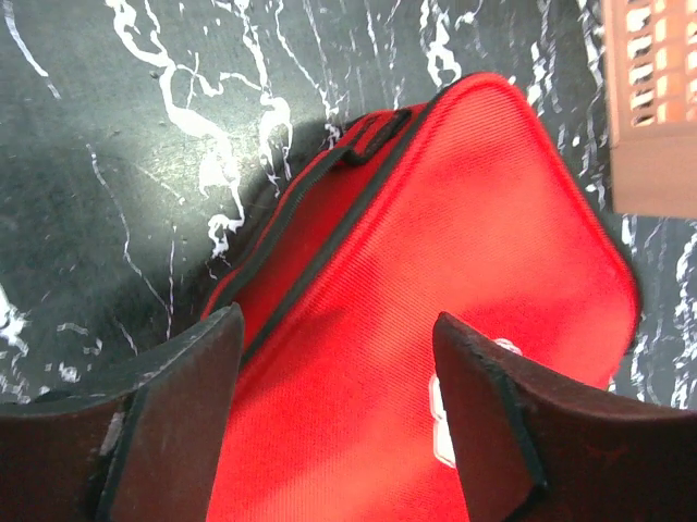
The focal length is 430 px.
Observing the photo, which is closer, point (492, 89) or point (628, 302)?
point (492, 89)

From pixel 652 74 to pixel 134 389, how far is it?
422 mm

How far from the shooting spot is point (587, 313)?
245mm

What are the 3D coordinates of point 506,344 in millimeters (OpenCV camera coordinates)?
(82, 40, 211)

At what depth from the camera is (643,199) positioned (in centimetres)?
37.5

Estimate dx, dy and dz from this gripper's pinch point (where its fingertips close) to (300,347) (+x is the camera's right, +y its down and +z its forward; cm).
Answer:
(-1.3, 1.2, 1.1)

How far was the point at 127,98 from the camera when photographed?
0.21 meters

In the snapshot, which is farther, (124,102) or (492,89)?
(124,102)

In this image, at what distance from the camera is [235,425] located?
0.508ft

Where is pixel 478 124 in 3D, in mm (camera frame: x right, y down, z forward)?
(59, -60, 182)

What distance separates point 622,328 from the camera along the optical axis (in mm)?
266

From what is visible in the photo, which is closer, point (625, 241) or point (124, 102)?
point (124, 102)

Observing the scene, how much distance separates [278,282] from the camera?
0.17 metres

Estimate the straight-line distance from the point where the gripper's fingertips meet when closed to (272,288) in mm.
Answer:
36

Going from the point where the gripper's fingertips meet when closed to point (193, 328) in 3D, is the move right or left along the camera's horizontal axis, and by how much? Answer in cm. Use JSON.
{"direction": "left", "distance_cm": 4.1}

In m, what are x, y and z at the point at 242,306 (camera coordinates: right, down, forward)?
(-0.043, 0.018, 0.185)

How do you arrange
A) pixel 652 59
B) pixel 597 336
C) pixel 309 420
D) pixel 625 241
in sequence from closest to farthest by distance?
pixel 309 420 < pixel 597 336 < pixel 652 59 < pixel 625 241

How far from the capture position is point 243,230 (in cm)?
24.3

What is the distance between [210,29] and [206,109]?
4.0 cm

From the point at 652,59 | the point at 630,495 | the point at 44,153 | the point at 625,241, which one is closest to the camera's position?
the point at 630,495

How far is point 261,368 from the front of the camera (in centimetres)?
15.5

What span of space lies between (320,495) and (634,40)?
0.41 meters

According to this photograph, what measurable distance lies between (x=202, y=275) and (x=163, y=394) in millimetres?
156

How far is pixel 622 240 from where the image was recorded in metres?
0.41

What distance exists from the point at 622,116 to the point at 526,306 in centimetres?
26.0

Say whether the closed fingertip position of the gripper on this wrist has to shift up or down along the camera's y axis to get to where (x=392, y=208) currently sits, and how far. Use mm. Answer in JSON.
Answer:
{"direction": "up", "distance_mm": 41}
